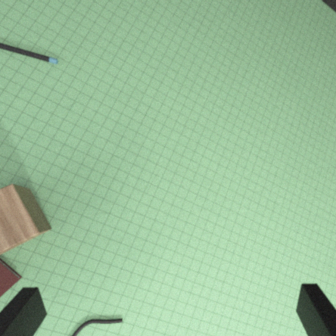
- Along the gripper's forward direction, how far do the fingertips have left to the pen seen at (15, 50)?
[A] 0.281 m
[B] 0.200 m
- [A]
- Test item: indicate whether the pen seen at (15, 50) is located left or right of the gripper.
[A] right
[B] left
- [B]
